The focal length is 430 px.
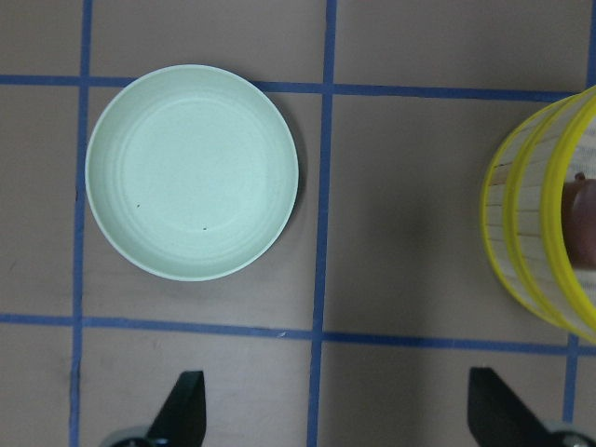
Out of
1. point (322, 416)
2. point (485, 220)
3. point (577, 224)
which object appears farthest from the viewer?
point (322, 416)

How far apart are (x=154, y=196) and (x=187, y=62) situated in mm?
135

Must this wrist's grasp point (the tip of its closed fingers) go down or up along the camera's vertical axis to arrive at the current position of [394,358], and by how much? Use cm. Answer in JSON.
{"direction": "down", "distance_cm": 7.4}

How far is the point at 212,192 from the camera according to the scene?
0.419m

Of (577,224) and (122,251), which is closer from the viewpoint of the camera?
(577,224)

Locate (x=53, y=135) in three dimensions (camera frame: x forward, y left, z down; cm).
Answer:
(43.0, 24.9, -8.7)

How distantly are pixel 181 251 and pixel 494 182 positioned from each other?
29.8cm

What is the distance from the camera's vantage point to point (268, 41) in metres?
0.416

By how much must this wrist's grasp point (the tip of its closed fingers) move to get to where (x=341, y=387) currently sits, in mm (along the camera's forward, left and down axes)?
(260, -26, 103)

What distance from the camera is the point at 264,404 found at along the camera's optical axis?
1.393 ft

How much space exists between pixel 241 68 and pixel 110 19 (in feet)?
0.461

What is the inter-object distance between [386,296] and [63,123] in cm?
36.2

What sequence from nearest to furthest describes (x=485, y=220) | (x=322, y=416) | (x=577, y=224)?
1. (x=577, y=224)
2. (x=485, y=220)
3. (x=322, y=416)

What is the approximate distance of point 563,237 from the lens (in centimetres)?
29.8

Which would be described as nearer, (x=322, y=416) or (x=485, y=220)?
(x=485, y=220)

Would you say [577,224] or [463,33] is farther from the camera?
[463,33]

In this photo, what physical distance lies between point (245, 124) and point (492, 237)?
251 millimetres

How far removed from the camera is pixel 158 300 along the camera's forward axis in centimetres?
42.8

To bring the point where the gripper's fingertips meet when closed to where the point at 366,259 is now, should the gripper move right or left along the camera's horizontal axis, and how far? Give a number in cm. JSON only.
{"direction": "right", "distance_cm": 5.0}

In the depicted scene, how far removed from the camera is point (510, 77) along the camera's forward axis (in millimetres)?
405

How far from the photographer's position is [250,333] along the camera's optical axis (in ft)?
1.390

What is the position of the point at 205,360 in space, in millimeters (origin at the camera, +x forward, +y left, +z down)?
(427, 96, 137)

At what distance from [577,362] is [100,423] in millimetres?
472

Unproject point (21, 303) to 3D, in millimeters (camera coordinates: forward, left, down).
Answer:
(436, 284, 82)

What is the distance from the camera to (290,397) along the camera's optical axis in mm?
423

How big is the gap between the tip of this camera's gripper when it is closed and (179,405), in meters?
0.060

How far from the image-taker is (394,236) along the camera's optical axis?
1.359 feet
